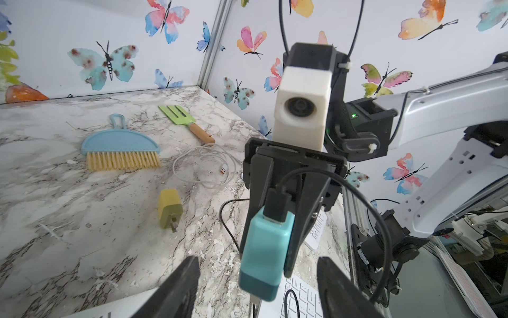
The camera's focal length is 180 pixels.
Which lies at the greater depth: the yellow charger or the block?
Of the yellow charger and the block, the one farther from the camera is the yellow charger.
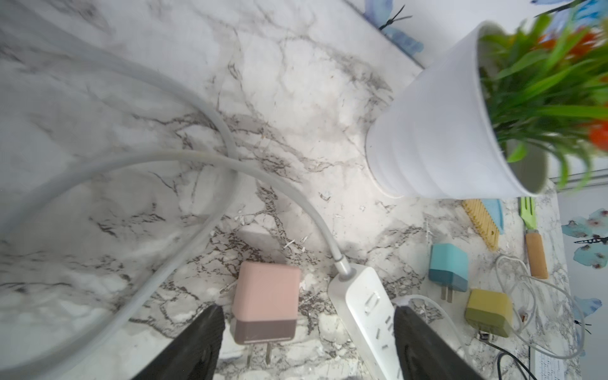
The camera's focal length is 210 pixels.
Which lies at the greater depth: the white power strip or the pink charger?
Of the white power strip and the pink charger, the one farther from the camera is the white power strip.
